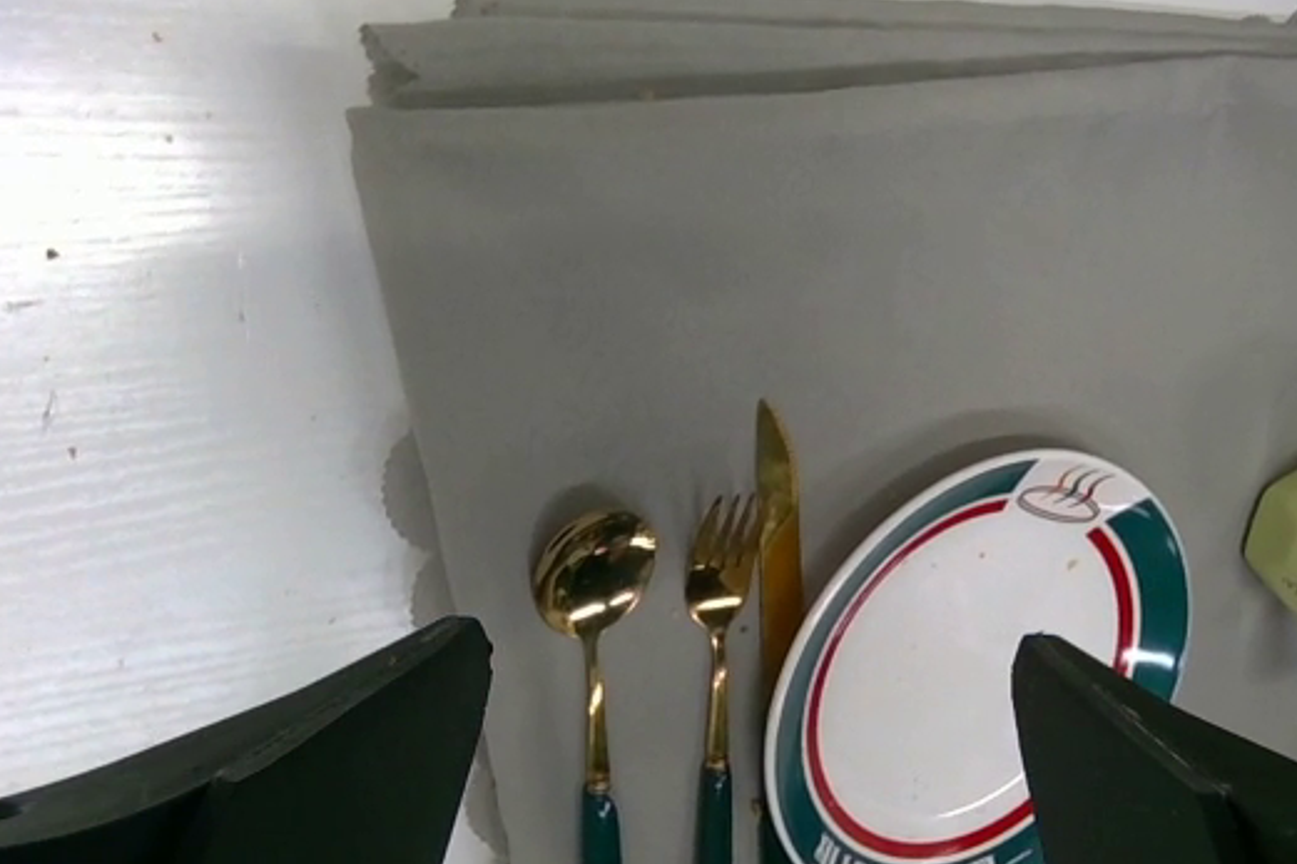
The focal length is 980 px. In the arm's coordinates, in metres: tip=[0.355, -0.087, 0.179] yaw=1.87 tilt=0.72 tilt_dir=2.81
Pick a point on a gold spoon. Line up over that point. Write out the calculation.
Gold spoon: pixel (591, 680)
Going straight down, the gripper lands at: (524, 444)
Error right in the image ≈ 0.016 m
Error up in the image ≈ -0.080 m
Image right, in the arm's axes = (cos(yaw), sin(yaw)) = (cos(1.87), sin(1.87)) = (-0.295, 0.956)
Image up, in the arm's axes = (-sin(yaw), cos(yaw)) = (-0.956, -0.295)
Move = error right * image right + error up * image up = 0.016 * (-0.295, 0.956) + (-0.080) * (-0.956, -0.295) = (0.072, 0.039) m
Goal = tip + move = (0.355, -0.087) + (0.072, 0.039) = (0.427, -0.048) m
Distance to move = sqrt(0.072^2 + 0.039^2) = 0.082 m
Already lined up (within 0.02 m)? 0.082 >= 0.02, so no
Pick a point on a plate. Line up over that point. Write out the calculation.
Plate: pixel (947, 678)
Going straight down, the gripper lands at: (524, 444)
Error right in the image ≈ 0.159 m
Error up in the image ≈ -0.112 m
Image right, in the arm's axes = (cos(yaw), sin(yaw)) = (cos(1.87), sin(1.87)) = (-0.295, 0.956)
Image up, in the arm's axes = (-sin(yaw), cos(yaw)) = (-0.956, -0.295)
Move = error right * image right + error up * image up = 0.159 * (-0.295, 0.956) + (-0.112) * (-0.956, -0.295) = (0.060, 0.185) m
Goal = tip + move = (0.355, -0.087) + (0.060, 0.185) = (0.415, 0.098) m
Distance to move = sqrt(0.060^2 + 0.185^2) = 0.194 m
Already lined up (within 0.02 m)? 0.194 >= 0.02, so no
